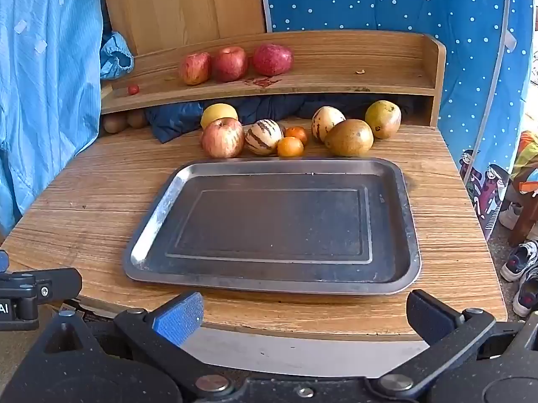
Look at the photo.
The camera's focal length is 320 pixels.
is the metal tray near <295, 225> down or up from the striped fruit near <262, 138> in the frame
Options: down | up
down
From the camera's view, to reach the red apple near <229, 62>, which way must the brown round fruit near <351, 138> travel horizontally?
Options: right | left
left
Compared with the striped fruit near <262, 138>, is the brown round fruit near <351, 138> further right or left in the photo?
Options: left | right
right
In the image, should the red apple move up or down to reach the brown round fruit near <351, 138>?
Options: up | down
down
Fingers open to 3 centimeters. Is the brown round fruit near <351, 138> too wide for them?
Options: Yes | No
Yes
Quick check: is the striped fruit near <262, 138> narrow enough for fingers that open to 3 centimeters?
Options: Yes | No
No
